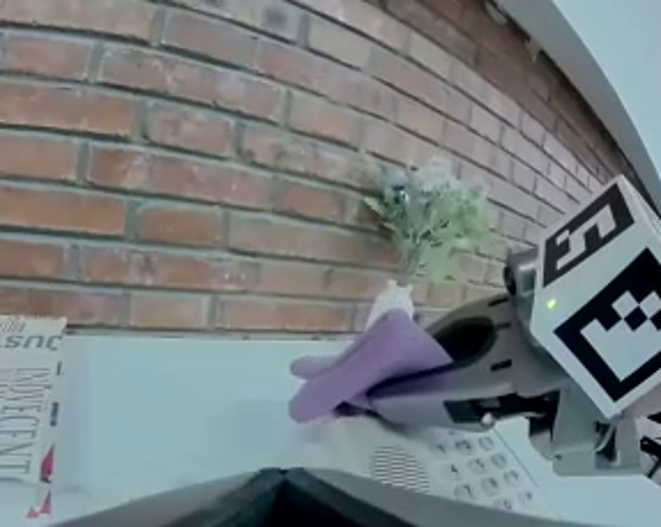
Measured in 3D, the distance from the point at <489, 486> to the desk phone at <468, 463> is 2.4 cm.
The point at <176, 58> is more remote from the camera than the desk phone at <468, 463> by 12.8 cm.
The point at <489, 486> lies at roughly 22.4 cm from the camera.
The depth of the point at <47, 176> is 31.6 cm.
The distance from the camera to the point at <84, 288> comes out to 36.1 cm.
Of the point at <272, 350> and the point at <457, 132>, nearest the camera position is the point at <272, 350>.
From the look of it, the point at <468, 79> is 63.3 cm from the camera.
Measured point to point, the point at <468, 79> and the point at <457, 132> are 11.1 cm apart.
